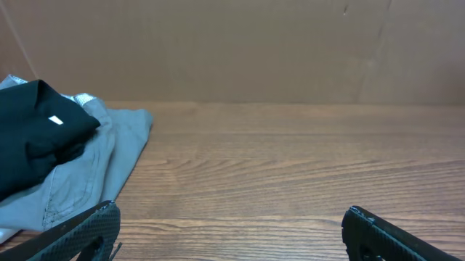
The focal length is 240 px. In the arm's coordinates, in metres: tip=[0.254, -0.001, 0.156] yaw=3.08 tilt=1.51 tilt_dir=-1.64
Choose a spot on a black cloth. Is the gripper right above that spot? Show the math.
Black cloth: pixel (41, 143)
Where the gripper would land: below the picture
Error right in the picture ≈ -0.228 m
Error up in the picture ≈ 0.171 m
Picture right, in the arm's axes = (cos(yaw), sin(yaw)) = (cos(3.08), sin(3.08)) = (-0.998, 0.062)
Picture up, in the arm's axes = (-sin(yaw), cos(yaw)) = (-0.062, -0.998)
Move = error right × picture right + error up × picture up = -0.228 × (-0.998, 0.062) + 0.171 × (-0.062, -0.998) = (0.217, -0.185) m
Goal = tip + move = (0.254, -0.001) + (0.217, -0.185) = (0.471, -0.186) m
Length of the move = √(0.217² + (-0.185)²) = 0.285 m
Lined up (within 0.02 m)? 0.285 ≥ 0.02, so no
